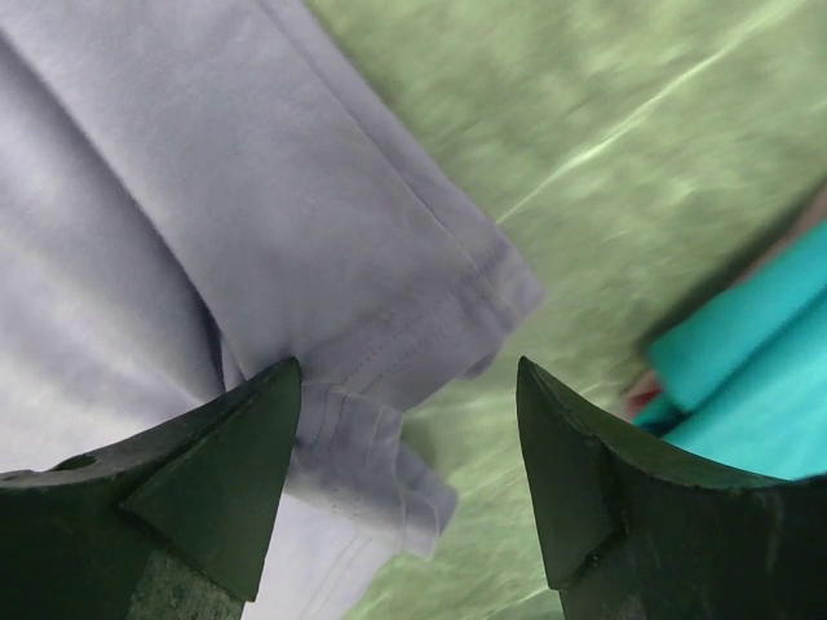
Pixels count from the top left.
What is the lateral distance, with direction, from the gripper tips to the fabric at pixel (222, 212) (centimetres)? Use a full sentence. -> The horizontal offset in the image from the tool tip to the fabric at pixel (222, 212) is 4.2 cm to the left.
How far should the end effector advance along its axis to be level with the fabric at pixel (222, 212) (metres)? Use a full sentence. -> For the fingertips to be even with the fabric at pixel (222, 212), the arm must advance 0.012 m.
